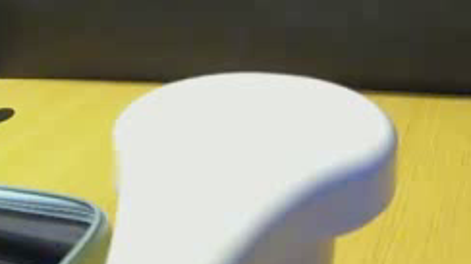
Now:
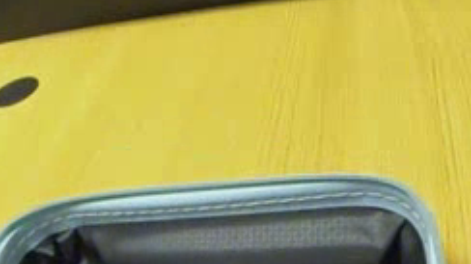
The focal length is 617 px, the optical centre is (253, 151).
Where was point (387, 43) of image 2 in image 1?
hidden
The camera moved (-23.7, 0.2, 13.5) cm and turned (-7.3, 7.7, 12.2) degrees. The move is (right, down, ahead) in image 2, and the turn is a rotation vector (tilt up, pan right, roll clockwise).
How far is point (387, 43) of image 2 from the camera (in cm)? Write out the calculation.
In image 1: hidden, so can't triangulate
Estimated depth ≈ 55.5 cm
